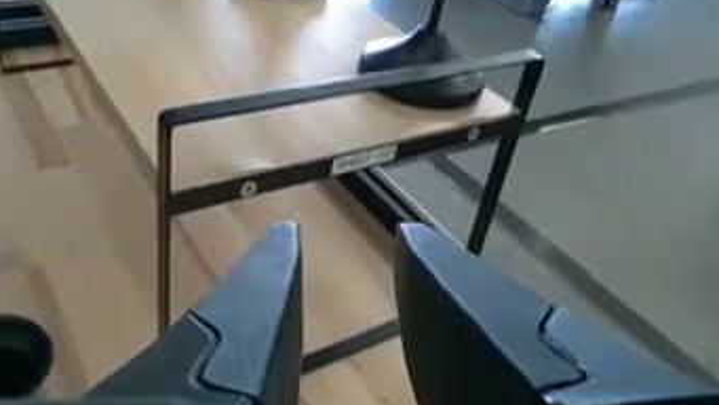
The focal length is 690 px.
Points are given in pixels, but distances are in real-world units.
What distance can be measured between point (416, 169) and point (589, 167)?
60.5 centimetres

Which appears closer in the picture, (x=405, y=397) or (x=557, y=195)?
(x=405, y=397)

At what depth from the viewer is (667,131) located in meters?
2.620

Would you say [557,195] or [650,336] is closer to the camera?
[650,336]

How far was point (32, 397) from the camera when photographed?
167 mm

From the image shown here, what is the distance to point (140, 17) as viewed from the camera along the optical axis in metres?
0.386

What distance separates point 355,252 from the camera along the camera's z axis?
481mm

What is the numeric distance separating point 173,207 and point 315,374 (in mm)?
163

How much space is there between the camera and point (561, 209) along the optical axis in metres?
2.103

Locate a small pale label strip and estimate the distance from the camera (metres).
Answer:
[365, 163], 0.318 metres

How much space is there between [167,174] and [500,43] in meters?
2.957

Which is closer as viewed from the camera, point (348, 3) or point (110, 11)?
point (110, 11)

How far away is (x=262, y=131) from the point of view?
1.017 ft

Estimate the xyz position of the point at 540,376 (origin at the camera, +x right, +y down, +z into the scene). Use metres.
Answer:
(0.016, 0.016, 0.066)

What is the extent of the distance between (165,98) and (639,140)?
8.139 ft

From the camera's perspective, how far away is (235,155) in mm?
292

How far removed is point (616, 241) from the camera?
2023mm

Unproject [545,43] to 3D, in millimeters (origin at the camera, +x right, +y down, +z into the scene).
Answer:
(828, -723, 3130)
